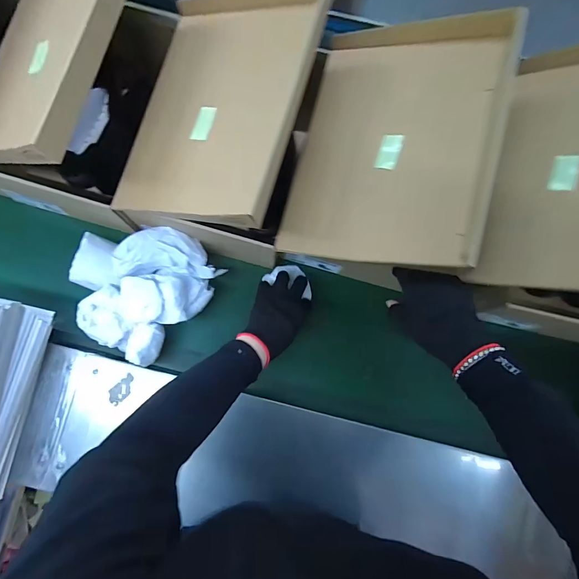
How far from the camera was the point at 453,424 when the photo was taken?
54.9 centimetres

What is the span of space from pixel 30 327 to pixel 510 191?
0.769 meters

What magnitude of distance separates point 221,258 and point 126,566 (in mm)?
484

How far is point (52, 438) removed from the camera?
528mm

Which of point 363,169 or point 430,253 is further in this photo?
point 363,169

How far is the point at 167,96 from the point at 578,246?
0.644 meters

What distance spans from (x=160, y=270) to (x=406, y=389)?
1.565ft

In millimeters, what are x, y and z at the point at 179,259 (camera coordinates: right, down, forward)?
(-179, -47, 554)

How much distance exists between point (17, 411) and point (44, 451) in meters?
0.078

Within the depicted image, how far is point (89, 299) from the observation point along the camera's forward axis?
555 millimetres

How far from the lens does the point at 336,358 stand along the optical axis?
674mm

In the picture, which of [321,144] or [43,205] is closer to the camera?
[321,144]

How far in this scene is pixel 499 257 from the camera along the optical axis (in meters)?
0.569

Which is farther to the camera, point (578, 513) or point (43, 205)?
point (43, 205)

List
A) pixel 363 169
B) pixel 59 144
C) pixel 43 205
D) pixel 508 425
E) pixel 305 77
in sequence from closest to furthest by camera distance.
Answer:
pixel 508 425 < pixel 59 144 < pixel 305 77 < pixel 363 169 < pixel 43 205

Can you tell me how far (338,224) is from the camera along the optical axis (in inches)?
20.17

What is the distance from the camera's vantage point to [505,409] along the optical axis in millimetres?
359

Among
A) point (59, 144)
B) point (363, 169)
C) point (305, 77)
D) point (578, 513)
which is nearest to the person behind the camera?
point (578, 513)

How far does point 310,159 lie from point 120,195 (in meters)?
0.290

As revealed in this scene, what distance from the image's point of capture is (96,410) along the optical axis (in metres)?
0.541

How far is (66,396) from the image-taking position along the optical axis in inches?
21.39

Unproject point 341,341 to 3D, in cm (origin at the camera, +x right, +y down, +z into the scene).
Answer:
(10.1, 10.5, 67.5)

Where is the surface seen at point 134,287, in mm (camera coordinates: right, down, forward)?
(-242, -3, 524)
